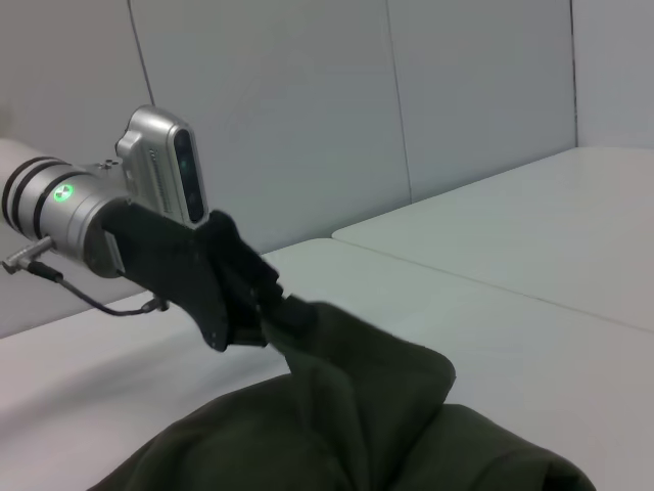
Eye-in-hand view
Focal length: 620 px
The shirt seen at 368,419 and the spot at 330,27: distance (centimetres)? Use a full sentence.
Answer:
A string stretched from the shirt seen at 368,419 to the spot at 330,27 would measure 72.4 cm.
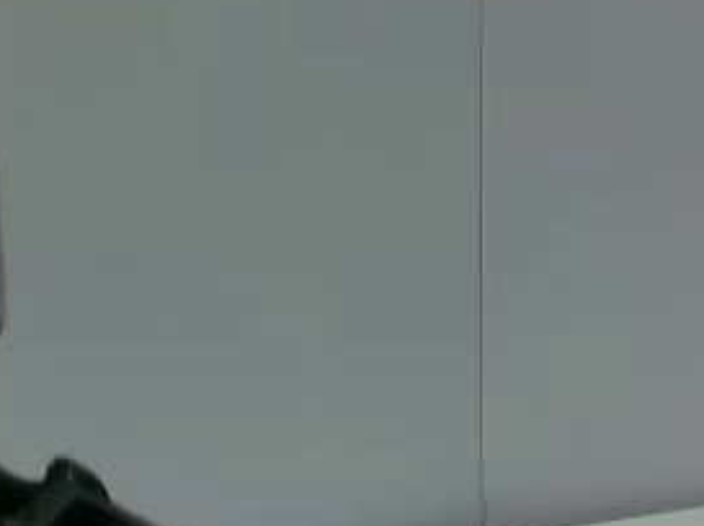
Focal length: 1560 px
The grey panelled wall seen at 424,60 and the spot at 385,68: distance (centimetres)? Use a full sentence.
Answer:
A string stretched from the grey panelled wall seen at 424,60 to the spot at 385,68 would measure 3.2 cm.
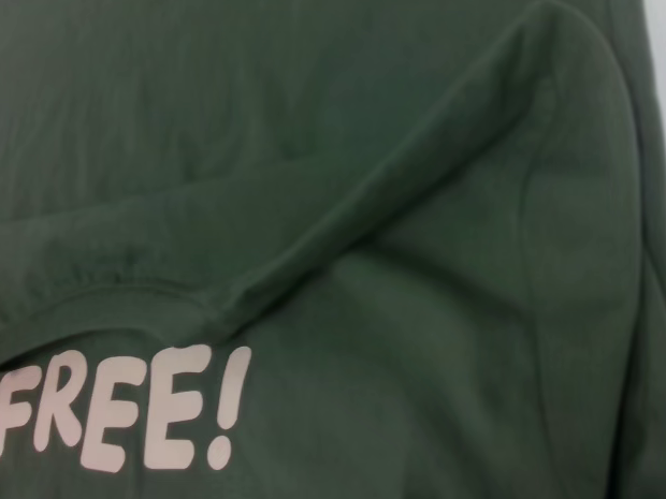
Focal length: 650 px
The spot at 640,365 and the shirt seen at 308,118: distance (centimetres)? Use a full sentence.
Answer:
A string stretched from the spot at 640,365 to the shirt seen at 308,118 would measure 18.3 cm.
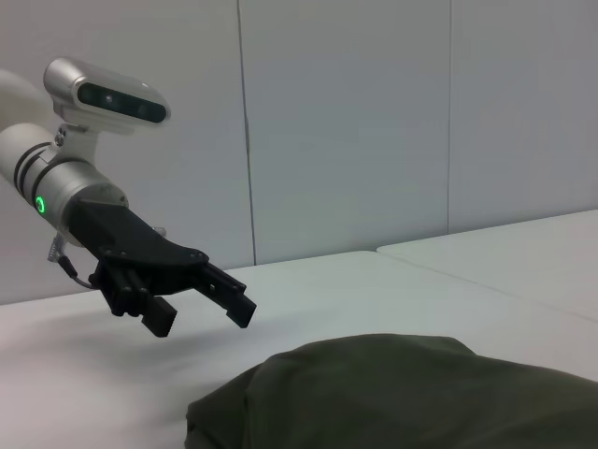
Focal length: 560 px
The spot at 23,346 and the spot at 438,238: distance (centimetres)? Use a full sentence.
Answer:
A string stretched from the spot at 23,346 to the spot at 438,238 would measure 70.5 cm.
